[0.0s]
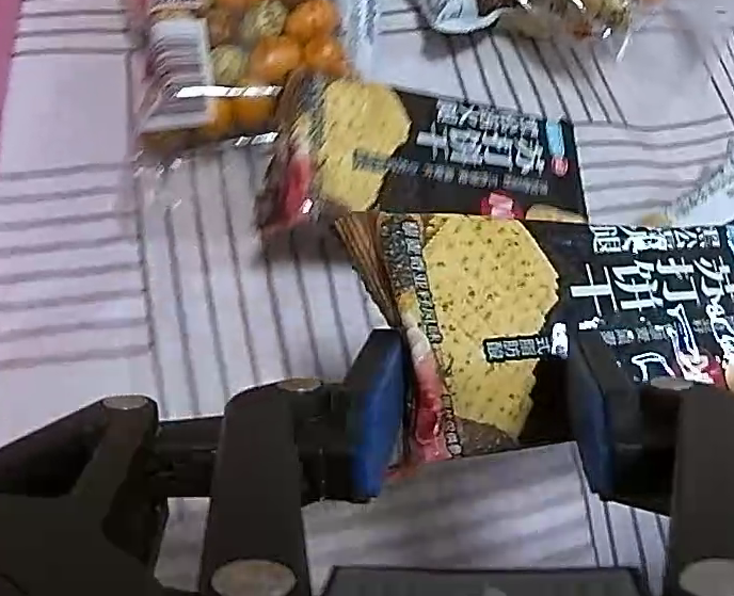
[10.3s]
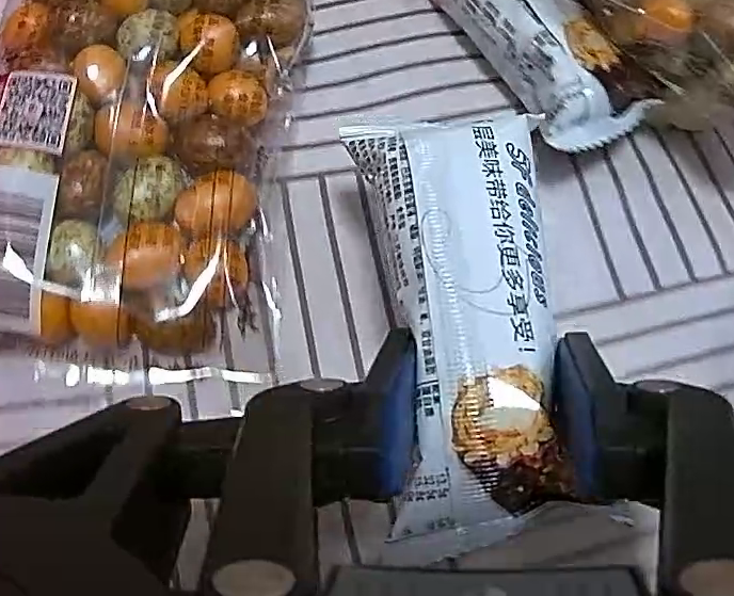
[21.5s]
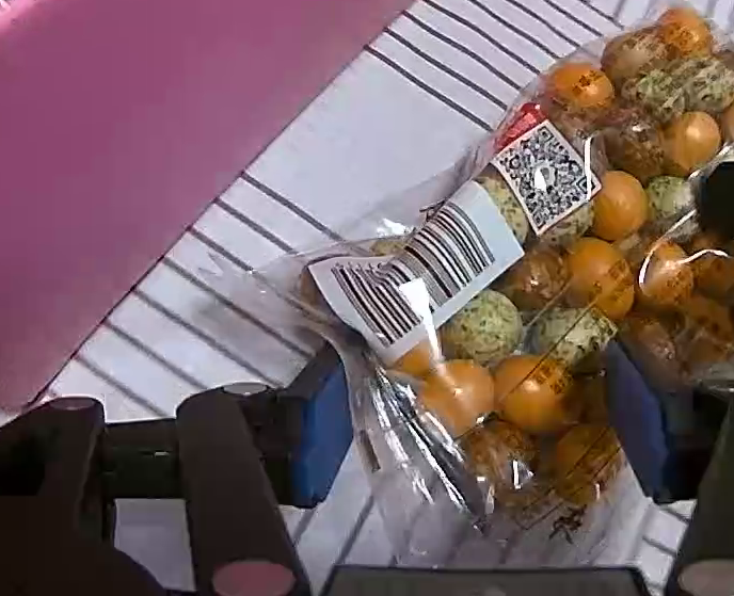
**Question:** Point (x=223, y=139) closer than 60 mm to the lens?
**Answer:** no

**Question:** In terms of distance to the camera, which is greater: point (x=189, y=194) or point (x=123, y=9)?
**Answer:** point (x=189, y=194)

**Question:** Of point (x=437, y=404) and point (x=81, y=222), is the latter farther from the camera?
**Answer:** no

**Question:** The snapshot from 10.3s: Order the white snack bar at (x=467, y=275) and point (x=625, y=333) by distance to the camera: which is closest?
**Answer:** white snack bar at (x=467, y=275)

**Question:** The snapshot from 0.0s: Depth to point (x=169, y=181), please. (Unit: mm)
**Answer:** 274

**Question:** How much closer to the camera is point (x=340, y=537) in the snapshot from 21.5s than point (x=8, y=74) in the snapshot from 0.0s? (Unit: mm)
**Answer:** 112

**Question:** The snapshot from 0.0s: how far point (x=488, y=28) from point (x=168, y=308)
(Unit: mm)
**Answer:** 183

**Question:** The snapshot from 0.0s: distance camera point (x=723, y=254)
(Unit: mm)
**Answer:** 175

